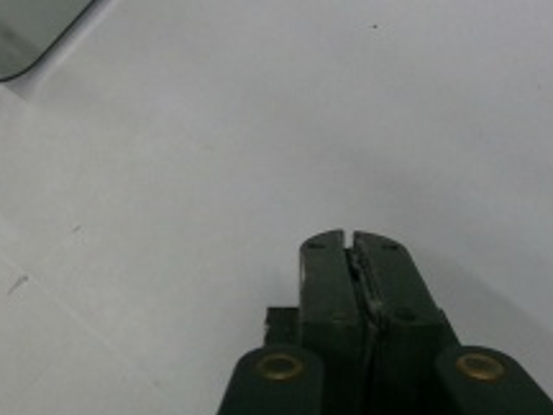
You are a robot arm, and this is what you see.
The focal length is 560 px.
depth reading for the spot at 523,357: 12cm
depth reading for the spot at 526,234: 13cm
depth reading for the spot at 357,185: 14cm
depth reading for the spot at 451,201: 13cm
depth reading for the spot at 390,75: 14cm
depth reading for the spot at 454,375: 7cm
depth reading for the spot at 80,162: 14cm
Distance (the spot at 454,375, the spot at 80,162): 11cm
